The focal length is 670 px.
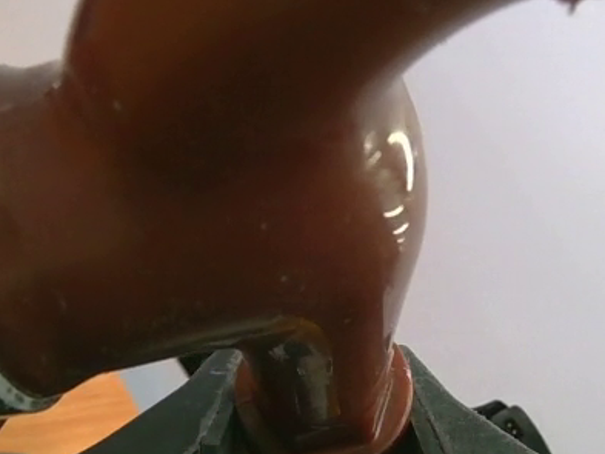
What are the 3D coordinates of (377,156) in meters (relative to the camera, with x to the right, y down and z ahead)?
(0.007, -0.006, 0.060)

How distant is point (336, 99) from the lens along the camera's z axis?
0.180 feet

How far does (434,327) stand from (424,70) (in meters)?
0.339

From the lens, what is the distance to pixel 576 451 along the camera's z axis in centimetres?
75.1

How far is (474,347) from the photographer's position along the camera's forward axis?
0.804m

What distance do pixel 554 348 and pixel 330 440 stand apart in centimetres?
75.5

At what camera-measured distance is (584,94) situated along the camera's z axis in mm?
830

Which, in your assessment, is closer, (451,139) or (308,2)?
(308,2)

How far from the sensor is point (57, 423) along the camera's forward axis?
25.26 inches

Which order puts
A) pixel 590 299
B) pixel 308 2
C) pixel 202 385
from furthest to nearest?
pixel 590 299, pixel 202 385, pixel 308 2

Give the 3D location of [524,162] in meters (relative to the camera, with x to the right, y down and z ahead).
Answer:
(0.280, -0.081, 0.833)

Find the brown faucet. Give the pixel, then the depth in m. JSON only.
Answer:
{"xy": [251, 206], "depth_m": 0.062}

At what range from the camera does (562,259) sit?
2.621ft

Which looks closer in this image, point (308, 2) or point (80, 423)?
point (308, 2)

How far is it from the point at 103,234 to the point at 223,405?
0.049m

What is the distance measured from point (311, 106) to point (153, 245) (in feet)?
0.067

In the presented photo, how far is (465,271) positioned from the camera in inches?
32.50

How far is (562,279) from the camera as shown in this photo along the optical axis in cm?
79.4
